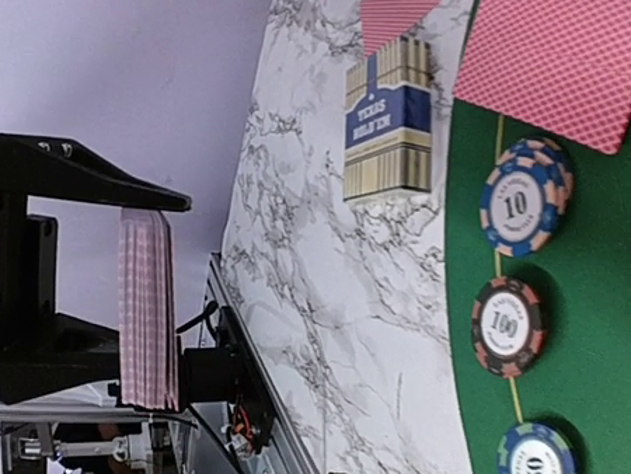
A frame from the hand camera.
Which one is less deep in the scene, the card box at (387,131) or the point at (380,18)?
Between the point at (380,18) and the card box at (387,131), the nearer to the camera turns out to be the card box at (387,131).
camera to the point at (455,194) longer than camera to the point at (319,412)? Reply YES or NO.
NO
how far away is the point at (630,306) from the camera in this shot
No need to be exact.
The camera depth at the point at (630,306) is 14 centimetres.
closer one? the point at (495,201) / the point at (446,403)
Of the point at (495,201) and the point at (446,403), nearest the camera position is the point at (495,201).
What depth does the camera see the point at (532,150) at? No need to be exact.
Measured from the camera, the point at (532,150) is 18 centimetres away.
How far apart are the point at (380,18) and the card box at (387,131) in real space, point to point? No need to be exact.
Measured in 3D, the distance from the point at (380,18) to the card box at (387,131) is 11 centimetres.
